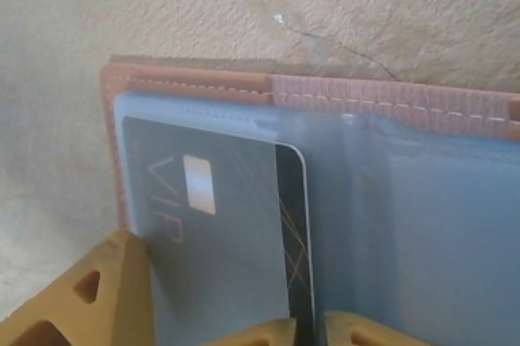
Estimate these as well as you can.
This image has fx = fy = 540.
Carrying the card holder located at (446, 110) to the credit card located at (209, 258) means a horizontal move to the left in the frame.
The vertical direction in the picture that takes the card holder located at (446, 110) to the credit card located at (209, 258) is down.
